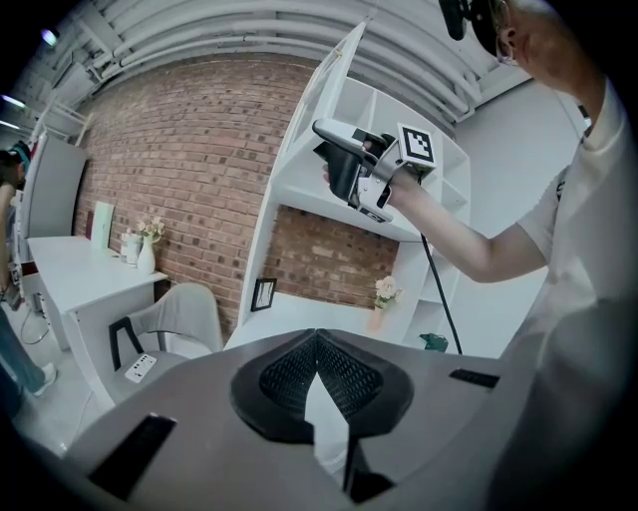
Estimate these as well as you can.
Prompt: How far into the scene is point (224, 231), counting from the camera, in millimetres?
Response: Around 720 millimetres.

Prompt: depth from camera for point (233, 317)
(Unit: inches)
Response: Its depth is about 30.3 inches.

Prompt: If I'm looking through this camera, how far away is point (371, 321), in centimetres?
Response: That's 73.8 centimetres.

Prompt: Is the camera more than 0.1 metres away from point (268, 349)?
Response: no

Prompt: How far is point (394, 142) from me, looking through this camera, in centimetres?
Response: It's roughly 16.4 centimetres from the lens.

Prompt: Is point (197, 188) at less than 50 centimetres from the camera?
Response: no

